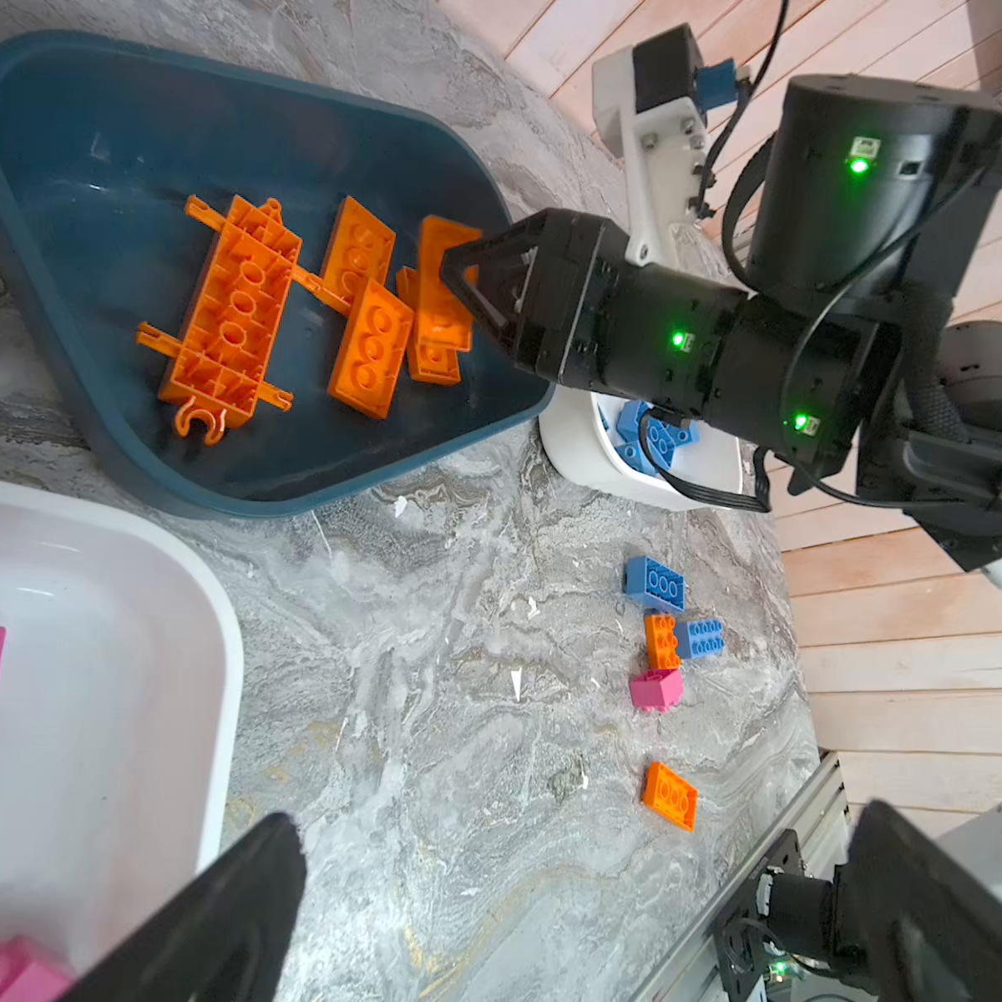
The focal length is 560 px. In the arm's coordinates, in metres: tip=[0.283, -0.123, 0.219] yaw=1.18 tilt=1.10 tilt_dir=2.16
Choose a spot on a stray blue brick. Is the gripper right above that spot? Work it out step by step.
Stray blue brick: pixel (655, 586)
Where the gripper would land: (177, 792)
Offset right in the image ≈ 0.317 m
Offset up in the image ≈ 0.135 m
Image right, in the arm's axes = (cos(yaw), sin(yaw)) = (cos(1.18), sin(1.18)) = (0.381, 0.925)
Image up, in the arm's axes = (-sin(yaw), cos(yaw)) = (-0.925, 0.381)
Move = offset right × image right + offset up × image up = 0.317 × (0.381, 0.925) + 0.135 × (-0.925, 0.381) = (-0.004, 0.345) m
Goal = tip + move = (0.283, -0.123) + (-0.004, 0.345) = (0.279, 0.222) m
Distance to move = √((-0.004)² + 0.345²) = 0.345 m
Lined up (within 0.02 m)? 0.345 ≥ 0.02, so no
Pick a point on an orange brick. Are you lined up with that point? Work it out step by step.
Orange brick: pixel (382, 318)
Where the gripper would land: (177, 792)
Offset right in the image ≈ 0.043 m
Offset up in the image ≈ 0.224 m
Image right, in the arm's axes = (cos(yaw), sin(yaw)) = (cos(1.18), sin(1.18)) = (0.381, 0.925)
Image up, in the arm's axes = (-sin(yaw), cos(yaw)) = (-0.925, 0.381)
Move = offset right × image right + offset up × image up = 0.043 × (0.381, 0.925) + 0.224 × (-0.925, 0.381) = (-0.191, 0.125) m
Goal = tip + move = (0.283, -0.123) + (-0.191, 0.125) = (0.092, 0.002) m
Distance to move = √((-0.191)² + 0.125²) = 0.228 m
Lined up (within 0.02 m)? 0.228 ≥ 0.02, so no
